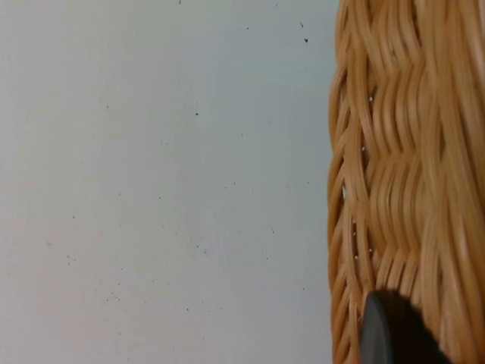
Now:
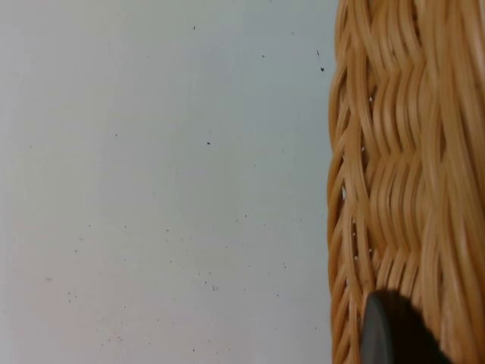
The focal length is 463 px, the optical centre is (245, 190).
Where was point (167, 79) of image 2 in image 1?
[155, 52]
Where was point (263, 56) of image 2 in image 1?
[248, 29]
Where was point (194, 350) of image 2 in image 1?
[187, 309]
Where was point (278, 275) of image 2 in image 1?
[267, 239]
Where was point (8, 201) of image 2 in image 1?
[7, 171]
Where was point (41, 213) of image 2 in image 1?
[38, 182]
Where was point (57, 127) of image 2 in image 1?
[51, 100]
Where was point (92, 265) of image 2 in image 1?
[89, 231]
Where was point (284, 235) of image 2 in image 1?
[272, 201]
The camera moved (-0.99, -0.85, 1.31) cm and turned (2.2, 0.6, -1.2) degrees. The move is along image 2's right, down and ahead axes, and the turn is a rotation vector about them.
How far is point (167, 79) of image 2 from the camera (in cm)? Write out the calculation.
In image 1: (155, 52)
Lens distortion: small
With the camera's turn undone = (155, 52) rotated by (-2.2, -0.6, 1.2) degrees = (154, 69)
Parallax in x = 154 - 167 = -13 px
Pixels from centre = 154 - 245 = -91 px
Depth = (focal length * move right - pixels from centre * move ahead) / parallax = (463 * (-0.99) - (-91) * 1.31) / (-13) = (-458.37 - (-119.21)) / (-13) = -339.16 / (-13) = 26.1 cm
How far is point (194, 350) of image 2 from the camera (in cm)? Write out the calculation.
In image 1: (187, 309)
Lens distortion: small
With the camera's turn undone = (187, 309) rotated by (-2.2, -0.6, 1.2) degrees = (179, 327)
Parallax in y = 327 - 350 = -23 px
Pixels from centre = 327 - 190 = 137 px
Depth = (focal length * move down - pixels from centre * move ahead) / parallax = (463 * (-0.85) - 137 * 1.31) / (-23) = (-393.55 - 179.47) / (-23) = -573.02 / (-23) = 24.9 cm
